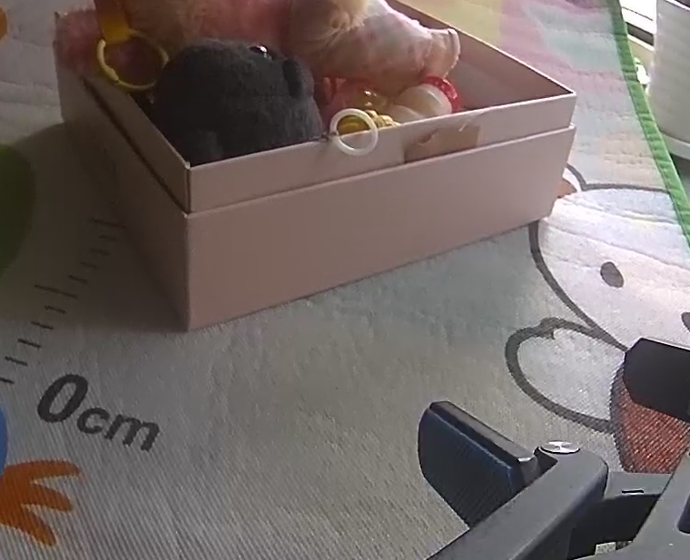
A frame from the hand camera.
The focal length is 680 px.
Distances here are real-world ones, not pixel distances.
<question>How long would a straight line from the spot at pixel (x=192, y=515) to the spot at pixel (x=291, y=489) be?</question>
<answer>approximately 0.031 m</answer>
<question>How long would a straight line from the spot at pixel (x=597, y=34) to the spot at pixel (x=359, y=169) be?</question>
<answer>approximately 0.391 m</answer>
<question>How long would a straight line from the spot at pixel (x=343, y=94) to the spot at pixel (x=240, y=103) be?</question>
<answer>approximately 0.087 m</answer>
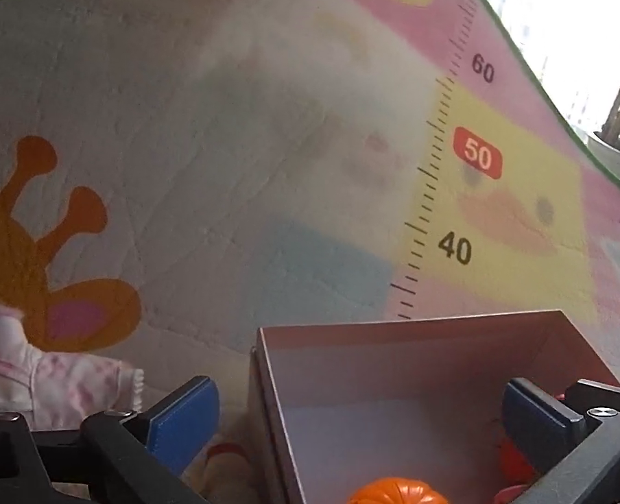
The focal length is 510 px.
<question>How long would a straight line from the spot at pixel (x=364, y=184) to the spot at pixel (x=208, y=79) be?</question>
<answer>approximately 0.137 m</answer>
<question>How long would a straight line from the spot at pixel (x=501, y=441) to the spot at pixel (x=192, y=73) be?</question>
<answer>approximately 0.315 m</answer>
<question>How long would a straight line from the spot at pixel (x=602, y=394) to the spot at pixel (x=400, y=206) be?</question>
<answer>approximately 0.237 m</answer>
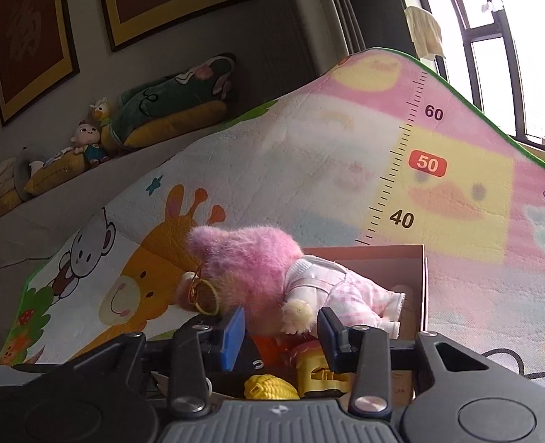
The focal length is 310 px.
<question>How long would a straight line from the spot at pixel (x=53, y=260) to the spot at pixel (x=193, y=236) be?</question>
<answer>approximately 0.693 m</answer>
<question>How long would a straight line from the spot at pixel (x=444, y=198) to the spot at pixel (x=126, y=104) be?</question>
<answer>approximately 1.178 m</answer>
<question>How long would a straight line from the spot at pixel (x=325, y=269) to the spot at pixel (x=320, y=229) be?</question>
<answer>approximately 0.207 m</answer>
